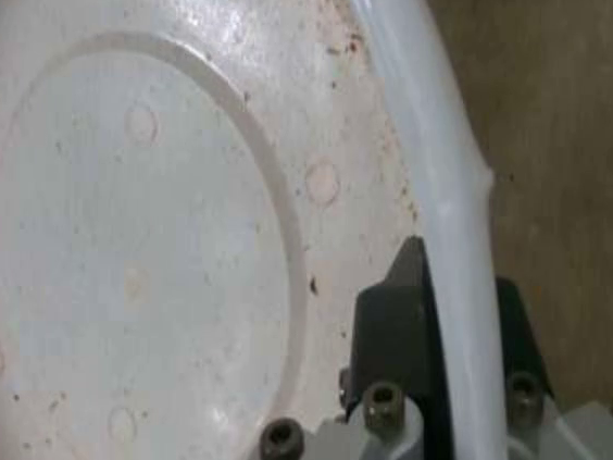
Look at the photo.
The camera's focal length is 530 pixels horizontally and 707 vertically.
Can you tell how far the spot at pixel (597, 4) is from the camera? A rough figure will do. Looks like 24 inches.
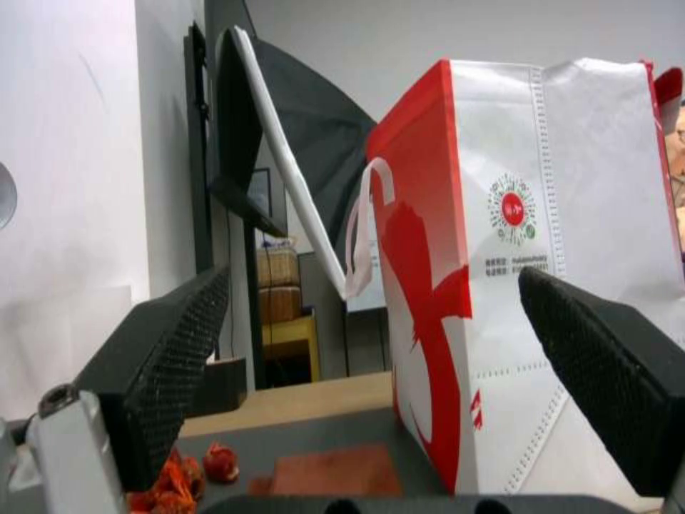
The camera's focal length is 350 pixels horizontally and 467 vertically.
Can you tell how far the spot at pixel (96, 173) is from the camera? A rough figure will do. Looks like 36 inches.
